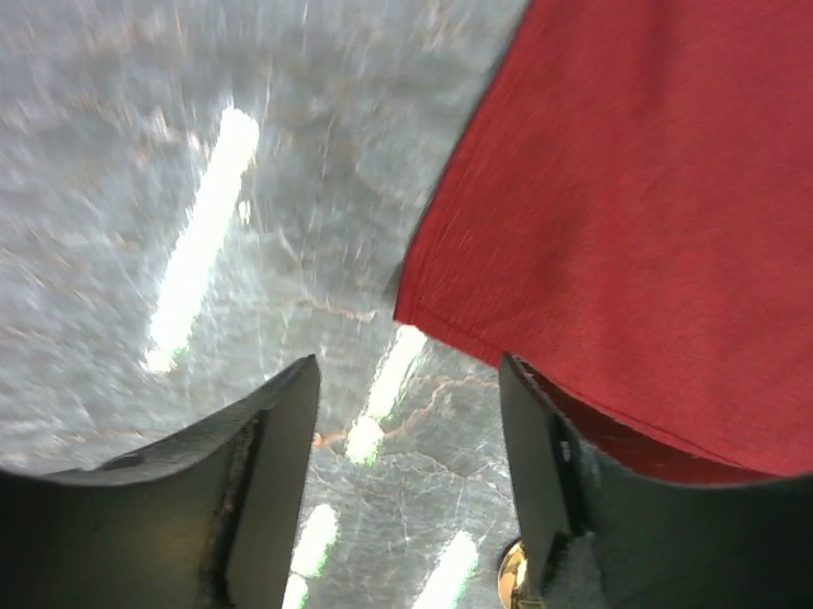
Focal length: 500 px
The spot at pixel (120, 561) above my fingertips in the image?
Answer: no
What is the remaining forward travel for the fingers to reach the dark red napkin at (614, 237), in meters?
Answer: 0.09 m
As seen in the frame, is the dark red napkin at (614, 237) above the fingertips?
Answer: yes
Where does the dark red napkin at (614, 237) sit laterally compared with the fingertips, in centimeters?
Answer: right 10 cm
